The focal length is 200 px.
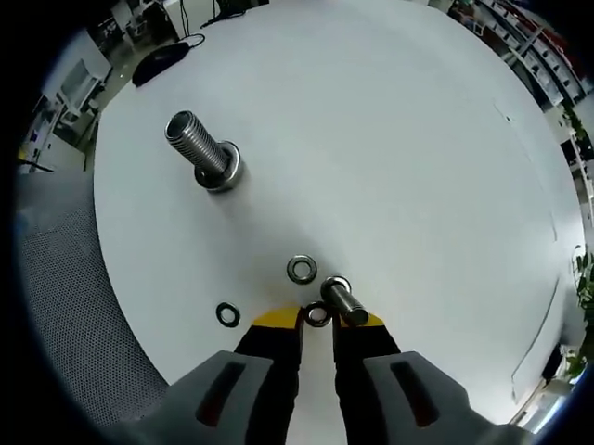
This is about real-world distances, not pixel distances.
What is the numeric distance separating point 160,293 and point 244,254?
0.090 m

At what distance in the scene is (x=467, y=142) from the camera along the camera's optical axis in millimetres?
146

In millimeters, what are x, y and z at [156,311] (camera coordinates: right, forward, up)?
(-133, 119, -79)

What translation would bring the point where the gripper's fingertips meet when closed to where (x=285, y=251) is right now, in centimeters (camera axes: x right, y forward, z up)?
(-2.7, 0.0, 3.6)

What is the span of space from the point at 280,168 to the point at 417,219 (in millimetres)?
108

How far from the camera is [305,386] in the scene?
0.111 m

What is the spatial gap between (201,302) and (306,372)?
0.307ft

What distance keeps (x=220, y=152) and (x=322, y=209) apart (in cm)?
7.7

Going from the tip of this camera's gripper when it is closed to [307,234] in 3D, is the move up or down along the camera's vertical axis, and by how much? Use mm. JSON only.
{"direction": "up", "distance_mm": 47}

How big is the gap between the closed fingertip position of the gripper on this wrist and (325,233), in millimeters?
48

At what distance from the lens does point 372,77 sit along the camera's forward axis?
156 millimetres

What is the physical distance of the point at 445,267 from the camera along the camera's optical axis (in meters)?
0.126

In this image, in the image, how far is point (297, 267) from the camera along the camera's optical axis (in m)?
0.126

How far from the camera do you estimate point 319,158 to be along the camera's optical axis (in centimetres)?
13.9

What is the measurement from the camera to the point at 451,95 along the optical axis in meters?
0.158

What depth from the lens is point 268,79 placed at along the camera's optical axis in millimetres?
154

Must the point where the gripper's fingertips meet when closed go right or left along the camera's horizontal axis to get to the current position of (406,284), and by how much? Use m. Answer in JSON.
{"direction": "right", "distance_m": 0.059}

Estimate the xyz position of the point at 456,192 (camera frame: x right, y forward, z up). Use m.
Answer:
(0.130, 0.136, 0.026)

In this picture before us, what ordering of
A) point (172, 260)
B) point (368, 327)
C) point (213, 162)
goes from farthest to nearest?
point (172, 260) > point (213, 162) > point (368, 327)

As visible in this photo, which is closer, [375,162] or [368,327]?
[368,327]

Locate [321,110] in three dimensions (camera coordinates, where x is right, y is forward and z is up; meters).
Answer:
(0.011, 0.147, 0.094)

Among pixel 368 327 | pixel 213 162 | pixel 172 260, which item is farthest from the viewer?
pixel 172 260

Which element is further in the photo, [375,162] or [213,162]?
[375,162]

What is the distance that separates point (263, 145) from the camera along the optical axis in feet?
0.462

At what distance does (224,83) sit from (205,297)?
8.05 inches
